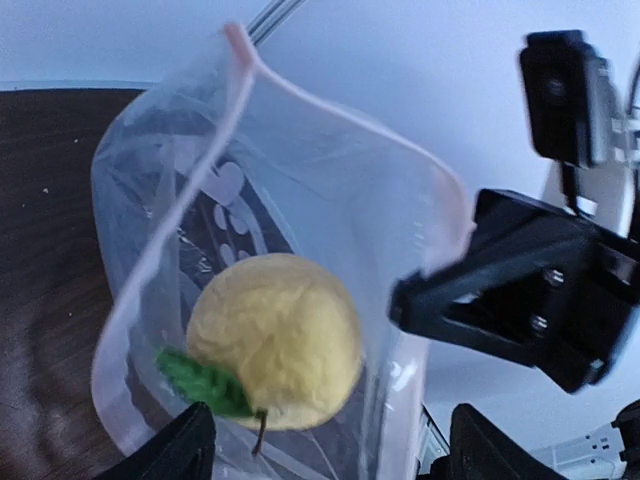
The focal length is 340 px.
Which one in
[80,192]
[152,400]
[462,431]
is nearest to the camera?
[462,431]

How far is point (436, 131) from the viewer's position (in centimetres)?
46.3

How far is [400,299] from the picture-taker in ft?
0.346

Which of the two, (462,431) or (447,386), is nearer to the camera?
(462,431)

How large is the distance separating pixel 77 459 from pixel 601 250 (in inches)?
14.36

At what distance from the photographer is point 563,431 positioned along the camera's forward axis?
1.640ft

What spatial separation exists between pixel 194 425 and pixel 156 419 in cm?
23.7

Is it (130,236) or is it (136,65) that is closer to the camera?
(130,236)

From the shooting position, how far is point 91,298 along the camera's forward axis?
0.863ft

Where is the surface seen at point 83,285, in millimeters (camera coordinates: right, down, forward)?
(-233, 34, 261)

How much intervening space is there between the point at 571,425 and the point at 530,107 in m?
0.688

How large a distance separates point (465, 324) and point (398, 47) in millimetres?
479

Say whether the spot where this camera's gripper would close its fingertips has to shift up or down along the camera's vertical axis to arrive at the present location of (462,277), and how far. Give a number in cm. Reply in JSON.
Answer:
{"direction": "up", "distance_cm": 4.4}

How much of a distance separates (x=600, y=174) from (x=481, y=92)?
380mm

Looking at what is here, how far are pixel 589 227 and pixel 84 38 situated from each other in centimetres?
53.9

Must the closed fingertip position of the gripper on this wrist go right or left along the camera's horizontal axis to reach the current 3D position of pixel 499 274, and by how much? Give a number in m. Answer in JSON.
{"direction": "right", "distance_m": 0.058}

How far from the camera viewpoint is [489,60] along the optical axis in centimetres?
40.0

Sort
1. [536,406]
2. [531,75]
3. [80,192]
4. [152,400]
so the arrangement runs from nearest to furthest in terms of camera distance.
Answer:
[531,75]
[152,400]
[80,192]
[536,406]

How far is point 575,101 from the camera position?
0.296 ft

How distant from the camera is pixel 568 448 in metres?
0.302

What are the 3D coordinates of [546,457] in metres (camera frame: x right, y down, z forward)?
(0.281, 0.267, 0.314)

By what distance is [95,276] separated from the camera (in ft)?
0.904

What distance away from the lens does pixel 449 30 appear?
409 mm

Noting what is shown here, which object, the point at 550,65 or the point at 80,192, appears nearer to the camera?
the point at 550,65

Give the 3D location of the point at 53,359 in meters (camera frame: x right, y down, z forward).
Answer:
(-0.233, 0.092, 0.209)

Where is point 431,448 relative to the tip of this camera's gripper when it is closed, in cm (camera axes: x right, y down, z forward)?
(20.1, 33.6, 46.9)

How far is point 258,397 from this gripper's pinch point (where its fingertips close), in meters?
0.026
